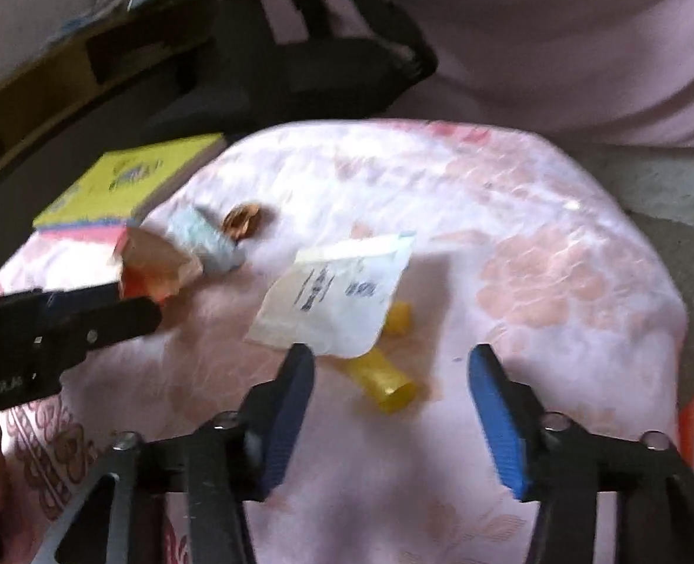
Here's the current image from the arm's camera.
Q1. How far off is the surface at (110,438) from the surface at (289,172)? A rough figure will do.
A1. 7 in.

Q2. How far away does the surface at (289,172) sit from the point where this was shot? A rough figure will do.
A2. 9 in.

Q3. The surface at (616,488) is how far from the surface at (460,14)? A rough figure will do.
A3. 36 in.

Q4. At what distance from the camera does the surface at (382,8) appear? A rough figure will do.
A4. 16 in.

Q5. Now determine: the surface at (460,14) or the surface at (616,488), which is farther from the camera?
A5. The surface at (460,14).

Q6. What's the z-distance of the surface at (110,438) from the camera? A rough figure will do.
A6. 5 in.

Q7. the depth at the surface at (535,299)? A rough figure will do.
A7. 6 in.

